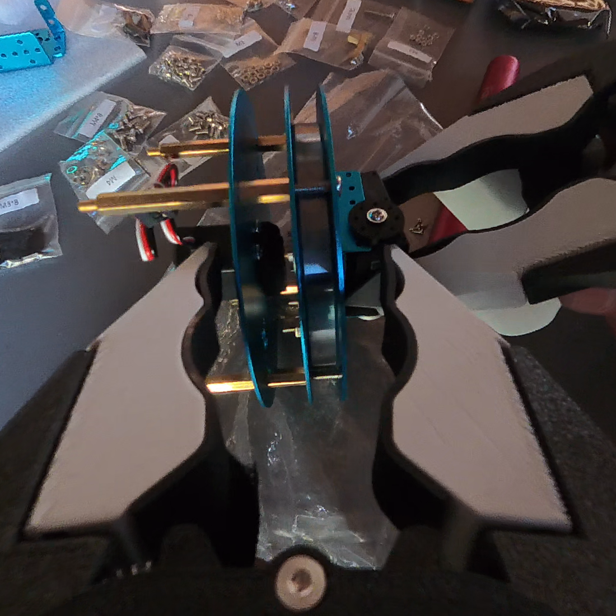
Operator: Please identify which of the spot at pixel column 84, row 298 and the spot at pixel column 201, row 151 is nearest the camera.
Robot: The spot at pixel column 201, row 151.
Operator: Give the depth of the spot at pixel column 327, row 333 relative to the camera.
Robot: 13.9 cm.
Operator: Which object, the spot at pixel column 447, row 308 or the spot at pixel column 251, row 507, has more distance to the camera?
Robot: The spot at pixel column 251, row 507.
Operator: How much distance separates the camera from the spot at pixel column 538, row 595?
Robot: 5.6 cm.
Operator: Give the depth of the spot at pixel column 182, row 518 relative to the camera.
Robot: 7.0 cm.
